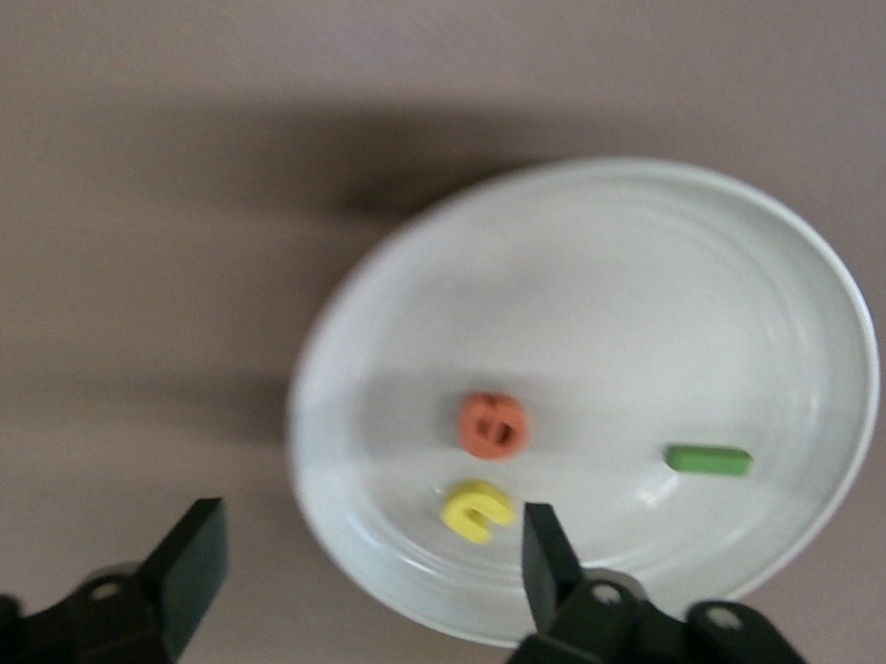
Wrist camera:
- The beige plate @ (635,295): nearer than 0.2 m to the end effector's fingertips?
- Yes
